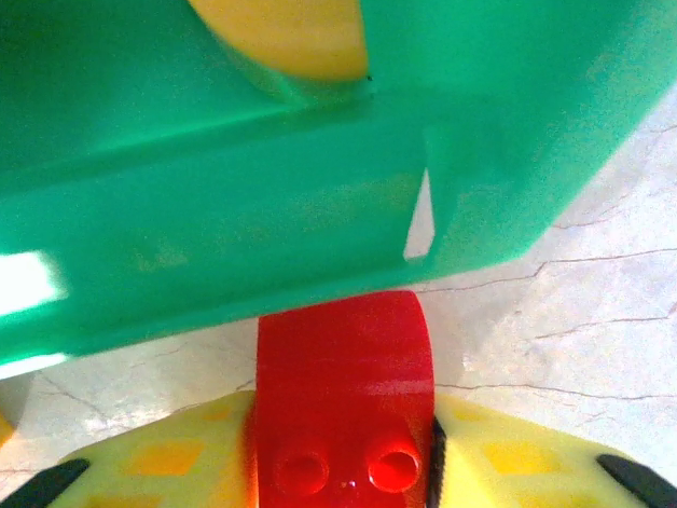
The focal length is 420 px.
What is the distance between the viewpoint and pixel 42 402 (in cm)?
8.8

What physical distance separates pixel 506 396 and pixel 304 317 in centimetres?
5.4

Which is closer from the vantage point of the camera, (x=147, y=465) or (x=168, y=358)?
(x=147, y=465)

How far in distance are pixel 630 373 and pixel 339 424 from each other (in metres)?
0.074

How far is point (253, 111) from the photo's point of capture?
0.249 ft

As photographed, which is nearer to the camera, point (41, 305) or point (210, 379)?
point (41, 305)

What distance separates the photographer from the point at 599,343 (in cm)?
9.7

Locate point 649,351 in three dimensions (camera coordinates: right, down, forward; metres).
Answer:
(0.073, 0.023, 0.099)

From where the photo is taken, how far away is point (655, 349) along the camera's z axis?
0.325ft

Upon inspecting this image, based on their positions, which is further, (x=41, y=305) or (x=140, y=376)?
(x=140, y=376)

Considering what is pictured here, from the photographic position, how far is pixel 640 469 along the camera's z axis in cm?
6.1

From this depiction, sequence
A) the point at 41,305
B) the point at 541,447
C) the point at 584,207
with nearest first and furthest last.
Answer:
the point at 41,305
the point at 541,447
the point at 584,207

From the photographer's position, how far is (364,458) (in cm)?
7.4

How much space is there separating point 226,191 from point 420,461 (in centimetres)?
6.1

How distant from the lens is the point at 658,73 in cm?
8.2

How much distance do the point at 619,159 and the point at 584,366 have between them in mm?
47

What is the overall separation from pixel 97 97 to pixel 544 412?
0.379 ft

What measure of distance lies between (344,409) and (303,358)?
0.037 ft

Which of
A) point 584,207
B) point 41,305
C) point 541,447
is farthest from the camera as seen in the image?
point 584,207

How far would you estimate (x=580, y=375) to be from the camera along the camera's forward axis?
0.099 metres

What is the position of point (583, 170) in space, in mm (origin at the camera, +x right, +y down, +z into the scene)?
(50, -17, 86)

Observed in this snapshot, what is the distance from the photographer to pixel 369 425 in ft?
0.241

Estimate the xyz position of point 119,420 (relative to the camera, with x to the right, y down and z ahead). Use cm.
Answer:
(-4.8, 3.6, 9.1)
